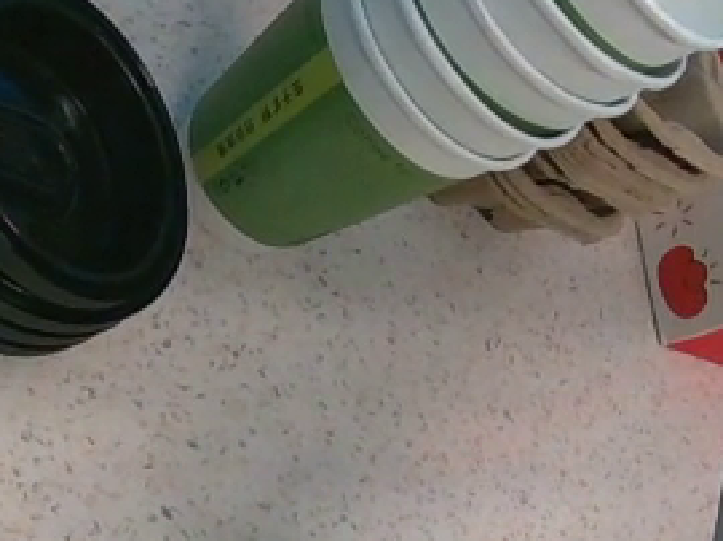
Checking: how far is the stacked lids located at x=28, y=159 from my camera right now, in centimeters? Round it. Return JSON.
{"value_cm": 27}
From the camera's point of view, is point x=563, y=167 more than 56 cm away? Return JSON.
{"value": false}
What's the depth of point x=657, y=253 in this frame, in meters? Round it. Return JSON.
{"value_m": 0.60}
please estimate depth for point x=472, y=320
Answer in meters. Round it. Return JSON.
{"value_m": 0.47}
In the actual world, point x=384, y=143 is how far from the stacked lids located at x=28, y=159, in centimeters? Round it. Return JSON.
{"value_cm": 10}
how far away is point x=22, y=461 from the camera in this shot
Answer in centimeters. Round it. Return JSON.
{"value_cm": 29}
